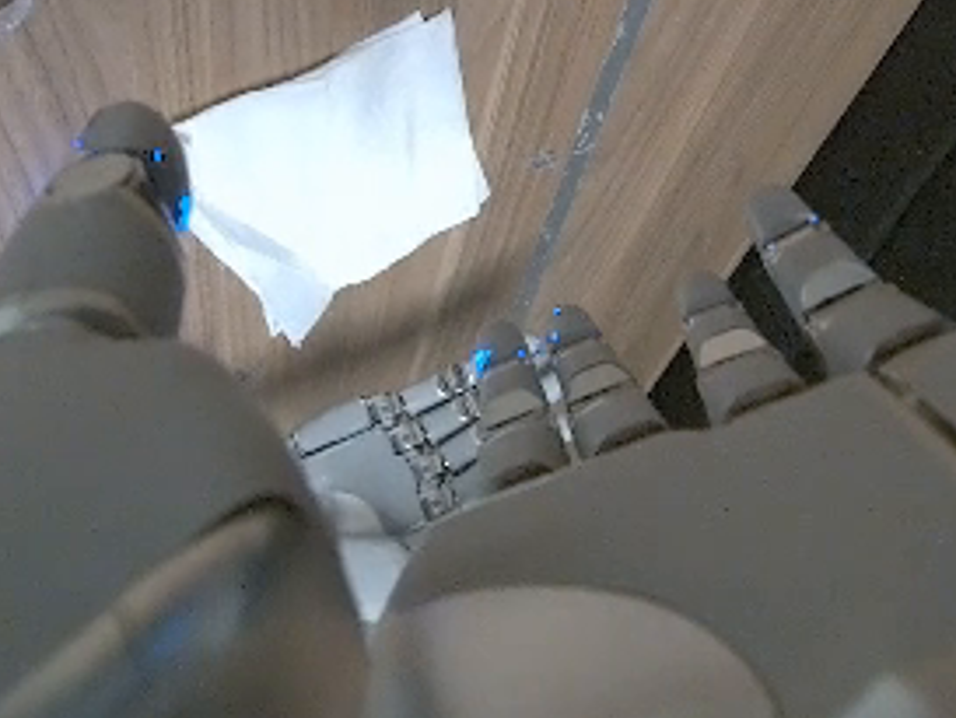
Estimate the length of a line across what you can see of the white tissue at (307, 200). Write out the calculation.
Real span ≈ 14.7 cm
Endpoints: (208, 246), (466, 128)
Span in the image = √((466 − 208)² + (246 − 128)²) = 284 px
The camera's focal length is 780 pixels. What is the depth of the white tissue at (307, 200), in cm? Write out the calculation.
Depth = focal length × real span ÷ span in the image = 780 × 14.7 ÷ 284 = 40.4 cm
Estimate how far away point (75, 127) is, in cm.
32.8
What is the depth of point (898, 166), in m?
0.573
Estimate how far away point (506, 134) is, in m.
0.464
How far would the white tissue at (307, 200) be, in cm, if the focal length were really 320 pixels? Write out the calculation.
Depth = focal length × real span ÷ span in the image = 320 × 14.7 ÷ 284 = 16.6 cm
